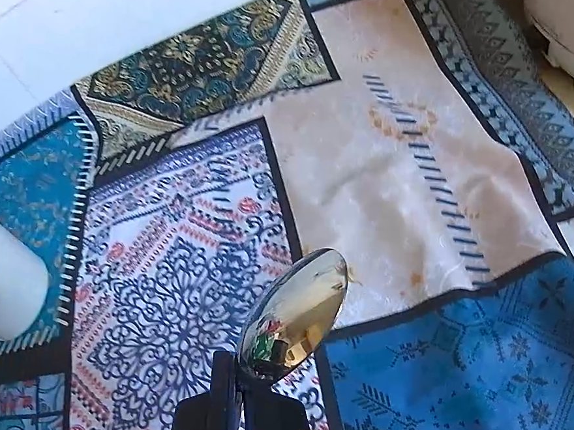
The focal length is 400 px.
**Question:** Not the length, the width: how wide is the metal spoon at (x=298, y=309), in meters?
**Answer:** A grasp on the metal spoon at (x=298, y=309) requires a jaw opening of about 0.022 m.

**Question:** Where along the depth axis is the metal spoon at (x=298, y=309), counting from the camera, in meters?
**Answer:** In this image, the depth of the metal spoon at (x=298, y=309) is roughly 0.110 m.

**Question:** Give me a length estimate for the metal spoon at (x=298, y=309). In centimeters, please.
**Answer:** A ruler laid along the metal spoon at (x=298, y=309) would read about 4.4 cm.

